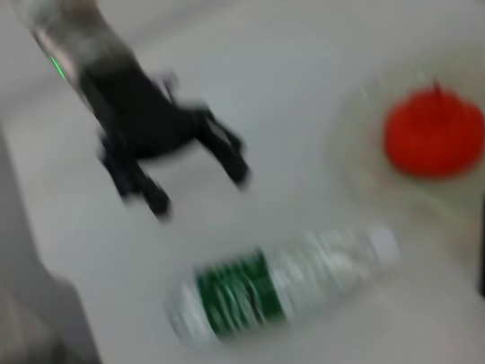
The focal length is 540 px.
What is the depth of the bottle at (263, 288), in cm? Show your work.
Real span ≈ 18.4 cm
Endpoints: (169, 317), (398, 247)
Apparent span = √((398 - 169)² + (317 - 247)²) = 239 px
Depth = focal length × real span / apparent span = 540 × 18.4 / 239 = 41.6 cm
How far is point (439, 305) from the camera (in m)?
0.403
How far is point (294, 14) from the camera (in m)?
0.802
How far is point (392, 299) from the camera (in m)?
0.418
